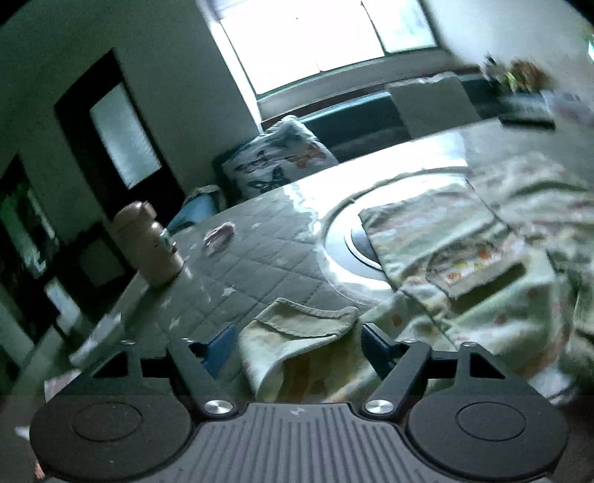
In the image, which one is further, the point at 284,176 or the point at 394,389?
the point at 284,176

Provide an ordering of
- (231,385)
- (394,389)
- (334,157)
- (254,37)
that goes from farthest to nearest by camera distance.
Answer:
1. (254,37)
2. (334,157)
3. (231,385)
4. (394,389)

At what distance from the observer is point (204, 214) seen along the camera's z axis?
1.500 metres

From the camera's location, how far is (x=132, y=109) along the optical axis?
5.600 ft

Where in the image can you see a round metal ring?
[349,242]

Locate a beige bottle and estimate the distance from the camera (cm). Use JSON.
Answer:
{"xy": [149, 245], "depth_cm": 42.7}

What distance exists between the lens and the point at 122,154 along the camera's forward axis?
7.179 feet

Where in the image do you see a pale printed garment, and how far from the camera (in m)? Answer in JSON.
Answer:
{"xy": [464, 260], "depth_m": 0.227}

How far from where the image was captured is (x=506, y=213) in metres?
0.251

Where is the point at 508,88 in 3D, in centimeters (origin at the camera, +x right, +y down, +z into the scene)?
(159.3, -131.7, 134.0)

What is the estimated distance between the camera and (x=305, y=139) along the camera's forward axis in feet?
5.388

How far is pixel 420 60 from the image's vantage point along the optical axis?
2.058 meters

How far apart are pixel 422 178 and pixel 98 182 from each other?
2.842 meters

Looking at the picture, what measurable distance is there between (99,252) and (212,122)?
185.2 centimetres

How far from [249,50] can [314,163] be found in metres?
1.704

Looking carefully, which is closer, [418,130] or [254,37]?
[418,130]

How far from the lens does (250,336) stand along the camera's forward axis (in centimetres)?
23.7

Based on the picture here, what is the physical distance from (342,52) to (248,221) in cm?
262.3

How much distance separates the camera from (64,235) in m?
2.252

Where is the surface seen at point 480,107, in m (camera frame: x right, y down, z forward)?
(1.381, -1.173, 1.547)
